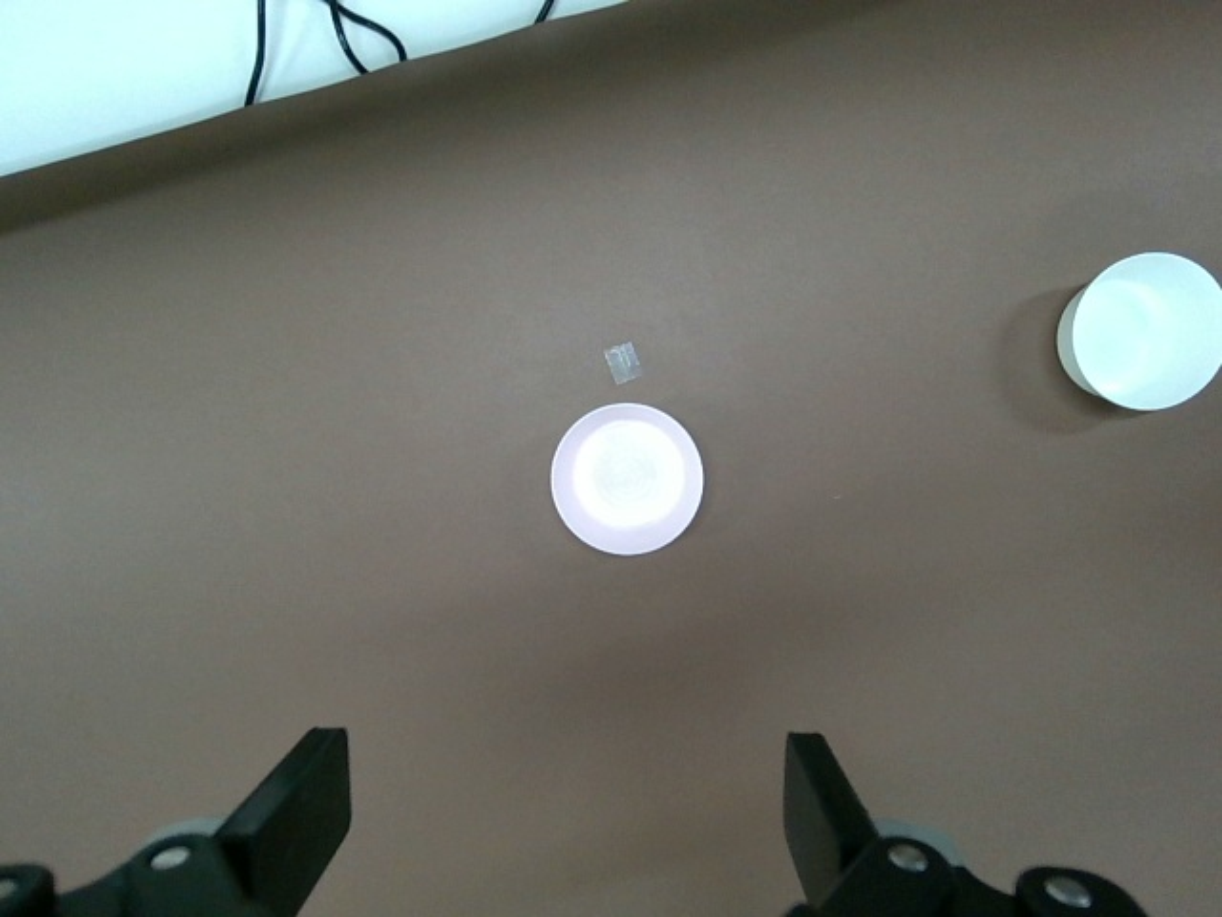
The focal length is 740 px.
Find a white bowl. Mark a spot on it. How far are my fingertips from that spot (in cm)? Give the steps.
Where the fingertips would meet: pixel (570, 746), depth ≈ 16.4 cm
White bowl: pixel (1142, 331), depth ≈ 59.2 cm
Forward = object depth − fingertip depth = 59.2 − 16.4 = 42.8 cm
Right of the fingertips ≈ 43.5 cm
Down from the fingertips ≈ -17.2 cm
Straight-line distance = √(forward² + right² + down²) = √(42.8² + 43.5² + (-17.2)²) = 63.4 cm
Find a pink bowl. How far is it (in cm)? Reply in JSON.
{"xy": [629, 476], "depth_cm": 62.1}
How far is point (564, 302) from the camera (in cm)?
61.4
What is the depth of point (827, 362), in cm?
61.0
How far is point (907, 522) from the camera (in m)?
0.616
